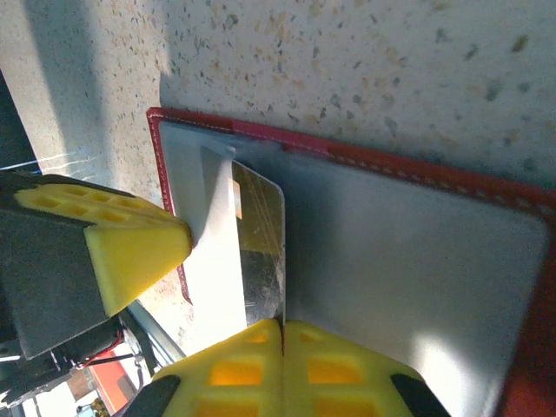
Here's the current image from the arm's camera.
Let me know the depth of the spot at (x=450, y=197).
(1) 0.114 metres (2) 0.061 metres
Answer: (2) 0.061 metres
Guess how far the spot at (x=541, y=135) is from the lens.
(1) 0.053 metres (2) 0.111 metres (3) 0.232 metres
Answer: (1) 0.053 metres
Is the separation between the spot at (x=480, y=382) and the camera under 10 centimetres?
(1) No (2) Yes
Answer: (2) Yes
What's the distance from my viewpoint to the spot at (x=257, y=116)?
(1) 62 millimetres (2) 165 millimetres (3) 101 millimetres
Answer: (3) 101 millimetres
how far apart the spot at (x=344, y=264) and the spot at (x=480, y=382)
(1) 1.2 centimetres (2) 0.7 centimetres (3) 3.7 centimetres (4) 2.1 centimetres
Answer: (3) 3.7 centimetres
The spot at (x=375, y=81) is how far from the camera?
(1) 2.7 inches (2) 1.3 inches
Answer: (1) 2.7 inches
